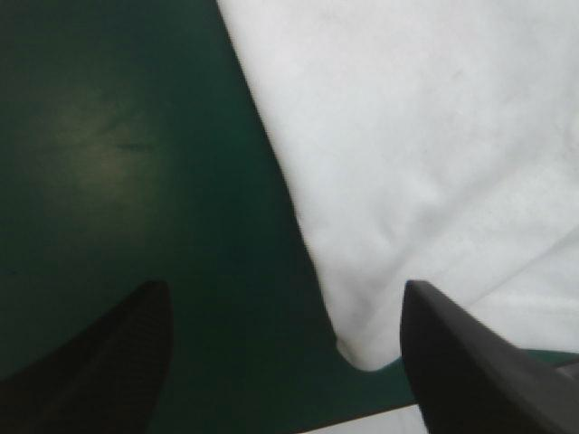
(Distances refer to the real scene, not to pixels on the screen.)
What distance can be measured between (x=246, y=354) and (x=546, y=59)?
0.142 metres

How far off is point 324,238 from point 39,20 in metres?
0.111

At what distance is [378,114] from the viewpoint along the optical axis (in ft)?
0.465

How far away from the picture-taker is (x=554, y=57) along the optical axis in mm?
136

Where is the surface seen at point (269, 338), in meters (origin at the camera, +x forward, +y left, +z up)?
(0.168, 0.006, -0.054)

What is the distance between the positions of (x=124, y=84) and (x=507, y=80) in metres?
0.119

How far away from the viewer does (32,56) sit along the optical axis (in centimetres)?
14.0

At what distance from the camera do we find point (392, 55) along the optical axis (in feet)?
0.447

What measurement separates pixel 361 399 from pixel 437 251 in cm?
6.8

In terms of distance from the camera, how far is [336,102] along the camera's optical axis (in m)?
0.140

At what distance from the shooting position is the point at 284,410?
6.97 inches

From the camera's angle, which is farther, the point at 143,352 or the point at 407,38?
the point at 407,38

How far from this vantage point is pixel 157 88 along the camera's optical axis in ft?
0.468

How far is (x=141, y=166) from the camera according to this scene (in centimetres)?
15.0

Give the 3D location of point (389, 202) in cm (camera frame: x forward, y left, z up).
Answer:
(14.8, -3.4, -0.3)

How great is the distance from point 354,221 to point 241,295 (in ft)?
0.163

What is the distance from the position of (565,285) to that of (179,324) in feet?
0.453

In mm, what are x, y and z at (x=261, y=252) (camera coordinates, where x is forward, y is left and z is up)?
(158, 9, -21)

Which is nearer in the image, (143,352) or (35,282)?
(143,352)

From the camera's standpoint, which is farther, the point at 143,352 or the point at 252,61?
the point at 252,61

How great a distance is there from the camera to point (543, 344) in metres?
0.161
